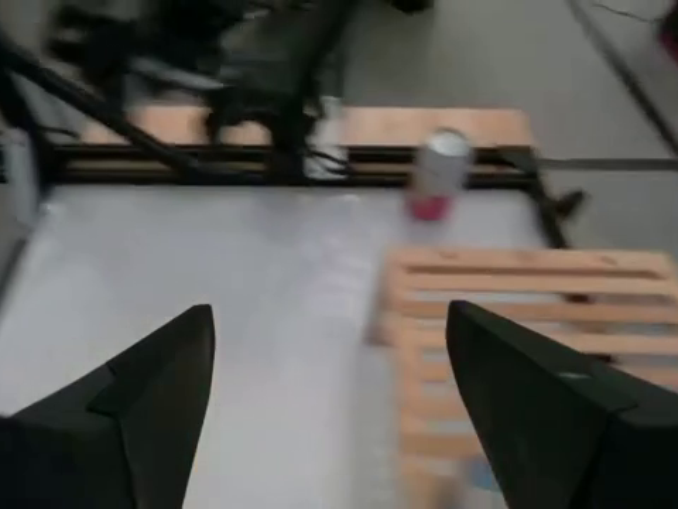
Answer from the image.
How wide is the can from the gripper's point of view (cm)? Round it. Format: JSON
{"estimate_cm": 7}

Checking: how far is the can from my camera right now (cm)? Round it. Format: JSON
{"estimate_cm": 57}

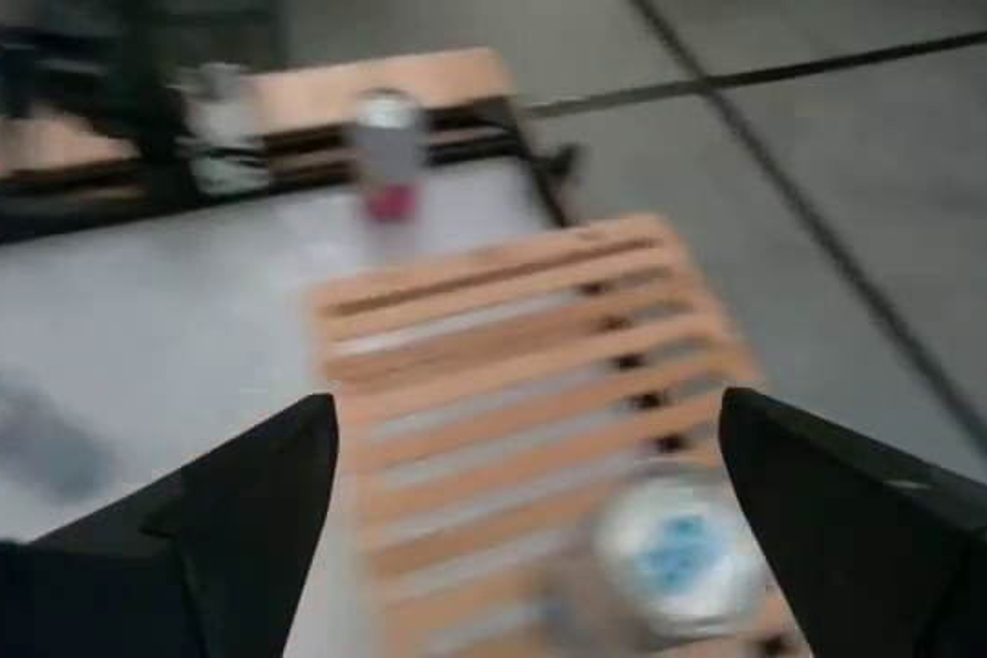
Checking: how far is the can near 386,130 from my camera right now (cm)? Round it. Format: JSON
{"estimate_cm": 51}

